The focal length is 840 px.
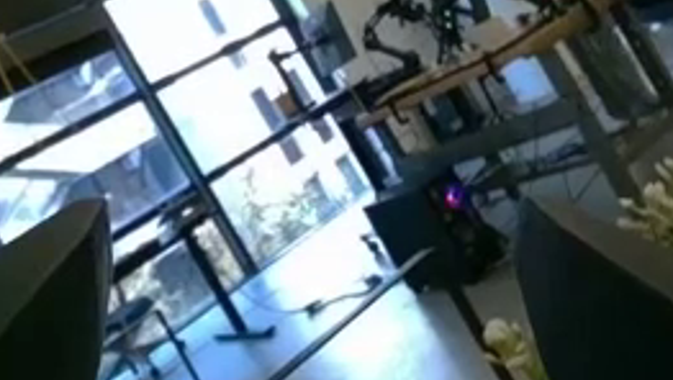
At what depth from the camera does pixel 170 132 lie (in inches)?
171.74

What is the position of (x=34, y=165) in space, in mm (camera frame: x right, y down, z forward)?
(-1561, -125, 4197)

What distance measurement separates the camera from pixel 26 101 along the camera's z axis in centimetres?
418.8

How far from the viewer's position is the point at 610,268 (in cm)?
8.7

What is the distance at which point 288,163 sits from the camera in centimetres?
466.2

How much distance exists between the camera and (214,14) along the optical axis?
4.484 m

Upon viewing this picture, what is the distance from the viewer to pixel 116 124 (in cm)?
428.3

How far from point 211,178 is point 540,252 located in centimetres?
442.4

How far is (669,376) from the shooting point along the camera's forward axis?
0.079 metres

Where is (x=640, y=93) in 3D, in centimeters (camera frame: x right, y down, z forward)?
(109.8, -35.7, 311.8)

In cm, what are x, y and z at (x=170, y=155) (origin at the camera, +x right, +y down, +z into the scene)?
(-88.1, -18.6, 436.4)

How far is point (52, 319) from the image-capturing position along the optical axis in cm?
8.2

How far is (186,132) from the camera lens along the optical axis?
14.453ft
